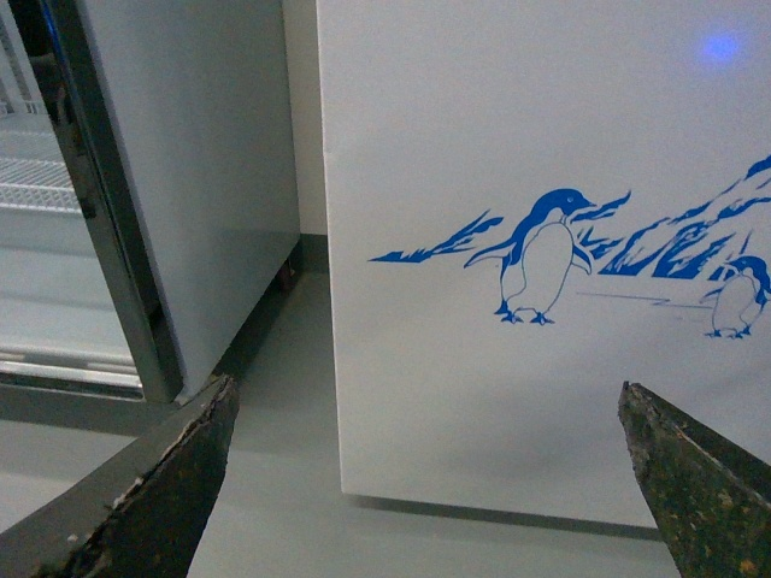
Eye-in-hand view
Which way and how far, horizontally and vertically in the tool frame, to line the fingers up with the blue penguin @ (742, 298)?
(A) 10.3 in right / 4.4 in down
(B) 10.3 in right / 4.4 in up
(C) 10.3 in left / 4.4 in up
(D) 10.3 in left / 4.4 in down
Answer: A
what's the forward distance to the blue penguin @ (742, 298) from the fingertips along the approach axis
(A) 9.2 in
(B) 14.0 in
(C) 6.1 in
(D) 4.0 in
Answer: A
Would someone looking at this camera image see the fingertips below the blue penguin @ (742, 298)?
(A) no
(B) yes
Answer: B
